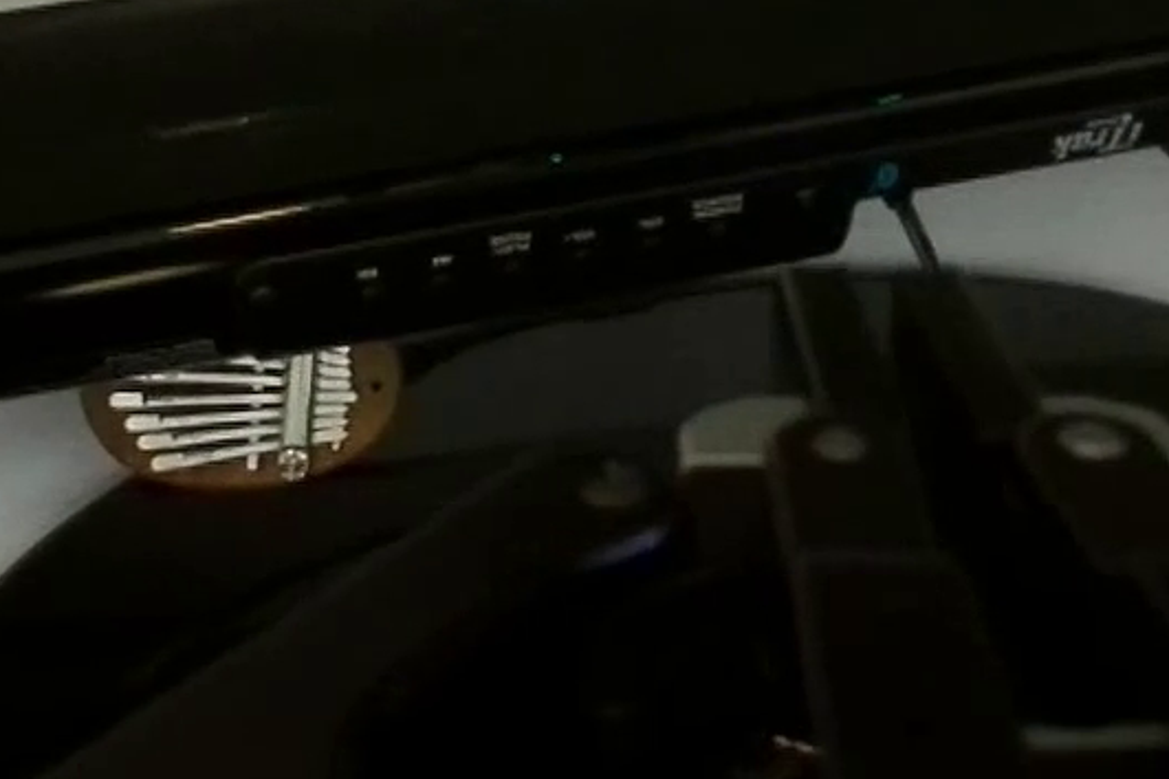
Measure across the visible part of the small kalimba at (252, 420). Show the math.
Real size ≈ 6.8 cm
Edges: (96, 435), (403, 407)
Size in pixels = √((403 − 96)² + (435 − 407)²) = 308 px
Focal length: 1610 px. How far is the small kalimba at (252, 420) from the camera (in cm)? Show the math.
Depth = focal length × real size ÷ size in pixels = 1610 × 6.8 ÷ 308 = 35.5 cm
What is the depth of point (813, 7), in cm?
29.8
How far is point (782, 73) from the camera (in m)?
0.290
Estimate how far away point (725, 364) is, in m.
0.390
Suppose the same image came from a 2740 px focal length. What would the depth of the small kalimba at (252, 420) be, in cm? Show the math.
Depth = focal length × real size ÷ size in pixels = 2740 × 6.8 ÷ 308 = 60.5 cm
